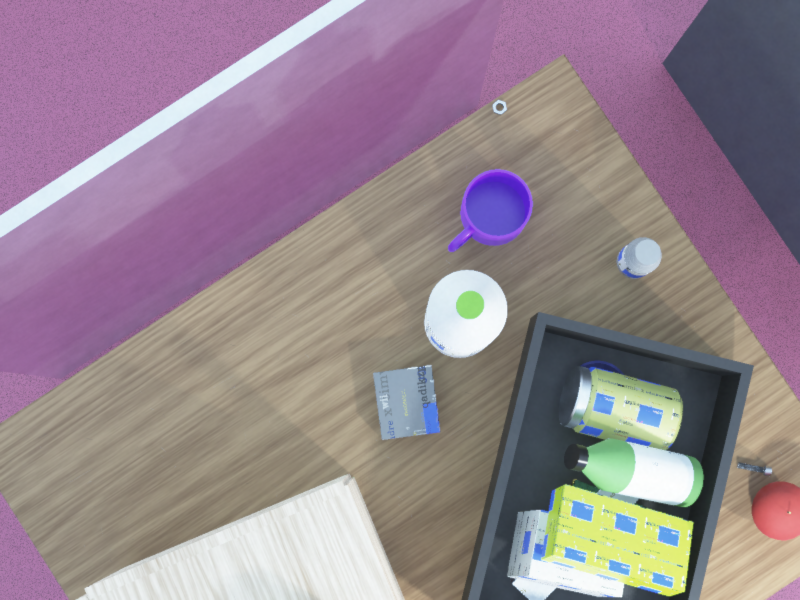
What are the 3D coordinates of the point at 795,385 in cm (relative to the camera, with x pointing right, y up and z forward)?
(71.8, -15.5, 293.6)

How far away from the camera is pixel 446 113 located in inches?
111.70

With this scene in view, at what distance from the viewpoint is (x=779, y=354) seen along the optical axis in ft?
9.65

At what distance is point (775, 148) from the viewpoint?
2.67 m

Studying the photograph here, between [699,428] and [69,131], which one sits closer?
[699,428]

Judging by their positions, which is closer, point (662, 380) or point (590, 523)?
point (590, 523)

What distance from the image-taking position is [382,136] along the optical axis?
2.65 m

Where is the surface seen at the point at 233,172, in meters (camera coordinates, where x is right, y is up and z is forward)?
(-0.225, 0.173, 2.188)

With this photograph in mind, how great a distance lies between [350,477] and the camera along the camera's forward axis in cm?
198.3

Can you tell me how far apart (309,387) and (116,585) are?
38.7cm

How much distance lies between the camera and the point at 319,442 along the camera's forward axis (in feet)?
6.59

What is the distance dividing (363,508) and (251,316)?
29.1 centimetres

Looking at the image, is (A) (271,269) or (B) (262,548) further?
(A) (271,269)

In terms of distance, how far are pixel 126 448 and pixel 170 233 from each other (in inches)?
16.28

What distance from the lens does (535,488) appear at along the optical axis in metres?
2.00

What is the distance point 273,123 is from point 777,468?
0.77 metres

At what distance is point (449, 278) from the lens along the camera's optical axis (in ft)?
5.84
